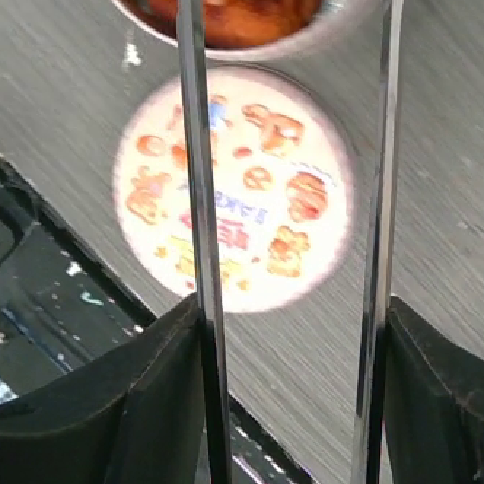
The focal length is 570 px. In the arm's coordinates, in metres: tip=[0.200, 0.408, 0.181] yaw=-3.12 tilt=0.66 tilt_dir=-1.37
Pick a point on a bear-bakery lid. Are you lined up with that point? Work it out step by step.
Bear-bakery lid: pixel (283, 172)
Going straight down, the gripper lands at: (338, 208)
Error right in the image ≈ -0.029 m
Error up in the image ≈ 0.018 m
Image right, in the arm's axes = (cos(yaw), sin(yaw)) = (cos(-3.12), sin(-3.12)) = (-1.000, -0.022)
Image up, in the arm's axes = (-sin(yaw), cos(yaw)) = (0.022, -1.000)
Move = error right × image right + error up × image up = -0.029 × (-1.000, -0.022) + 0.018 × (0.022, -1.000) = (0.029, -0.017) m
Goal = tip + move = (0.200, 0.408) + (0.029, -0.017) = (0.229, 0.391) m
Distance to move = √(0.029² + (-0.017)²) = 0.034 m
Lined up (within 0.02 m)? 0.034 ≥ 0.02, so no
